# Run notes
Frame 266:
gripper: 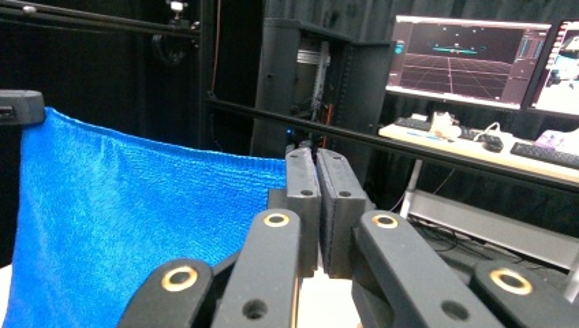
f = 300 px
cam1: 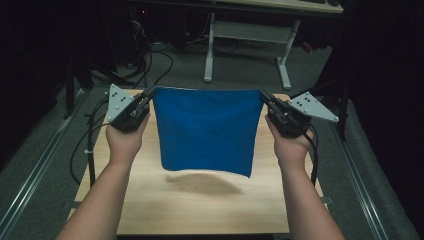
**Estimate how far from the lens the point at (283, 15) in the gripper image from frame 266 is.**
about 2.23 m

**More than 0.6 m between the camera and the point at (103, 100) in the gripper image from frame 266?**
yes

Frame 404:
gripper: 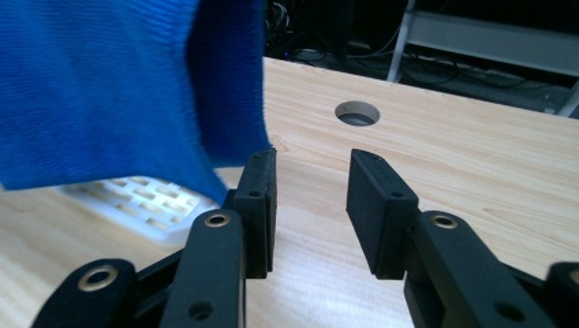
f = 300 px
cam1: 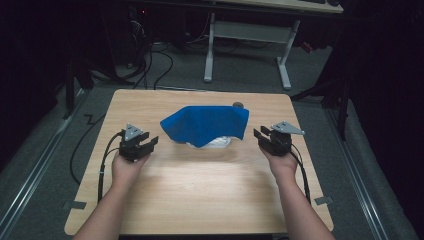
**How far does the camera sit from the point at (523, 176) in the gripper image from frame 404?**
about 0.26 m

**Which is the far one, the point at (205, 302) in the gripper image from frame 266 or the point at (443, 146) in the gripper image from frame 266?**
the point at (443, 146) in the gripper image from frame 266

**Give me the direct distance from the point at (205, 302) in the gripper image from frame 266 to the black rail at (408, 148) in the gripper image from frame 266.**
about 1.05 m

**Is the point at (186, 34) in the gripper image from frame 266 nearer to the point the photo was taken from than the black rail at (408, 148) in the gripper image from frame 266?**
no

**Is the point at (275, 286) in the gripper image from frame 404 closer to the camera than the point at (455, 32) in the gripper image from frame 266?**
yes

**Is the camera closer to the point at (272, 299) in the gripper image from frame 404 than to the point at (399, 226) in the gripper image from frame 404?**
no

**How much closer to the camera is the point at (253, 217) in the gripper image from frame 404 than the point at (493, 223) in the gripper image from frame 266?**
1.33 m

